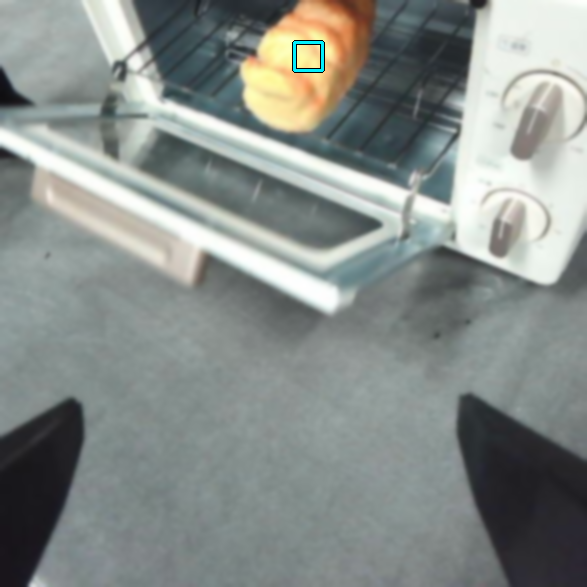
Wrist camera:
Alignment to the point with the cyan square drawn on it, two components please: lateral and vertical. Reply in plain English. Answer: Centering the claw on the point with the cyan square drawn on it means moving it 24 mm to the right and 68 mm up.
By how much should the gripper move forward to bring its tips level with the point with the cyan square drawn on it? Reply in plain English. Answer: Projected onto the approach axis, the distance from the fingertips to the point with the cyan square drawn on it comes to 279 mm.
